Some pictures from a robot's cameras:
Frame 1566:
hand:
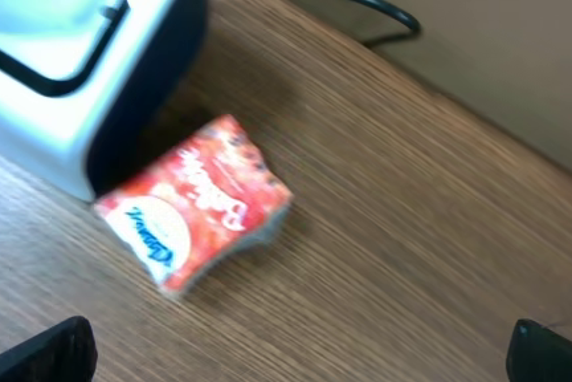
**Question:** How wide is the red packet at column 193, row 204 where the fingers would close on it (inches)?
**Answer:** roughly 2.5in

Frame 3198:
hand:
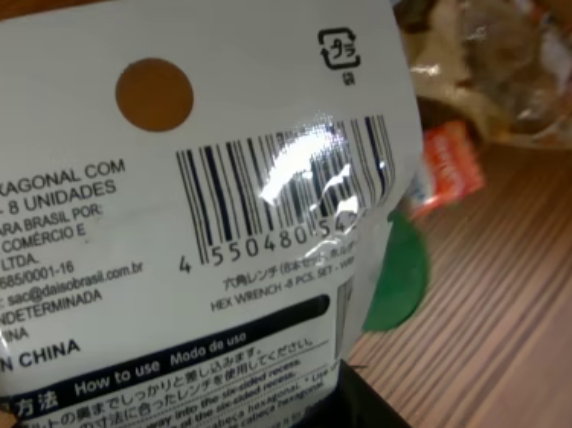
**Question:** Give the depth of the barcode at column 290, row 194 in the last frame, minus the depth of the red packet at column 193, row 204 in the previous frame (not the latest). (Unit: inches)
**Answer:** -4.3in

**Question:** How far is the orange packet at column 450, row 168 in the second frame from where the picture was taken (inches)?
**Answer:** roughly 13.3in

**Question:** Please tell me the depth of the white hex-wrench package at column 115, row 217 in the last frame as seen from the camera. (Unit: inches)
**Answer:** roughly 2.4in

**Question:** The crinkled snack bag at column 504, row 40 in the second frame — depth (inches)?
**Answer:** roughly 14.7in

